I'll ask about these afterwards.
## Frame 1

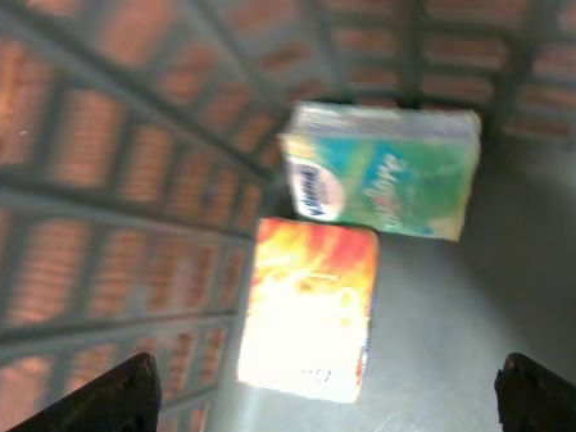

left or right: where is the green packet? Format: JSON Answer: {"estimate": "right"}
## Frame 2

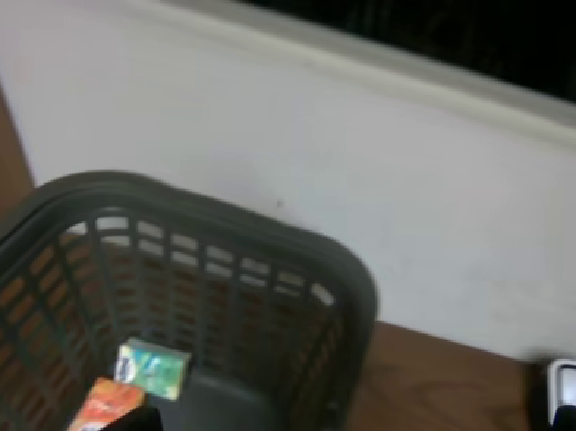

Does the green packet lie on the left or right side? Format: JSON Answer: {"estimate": "left"}
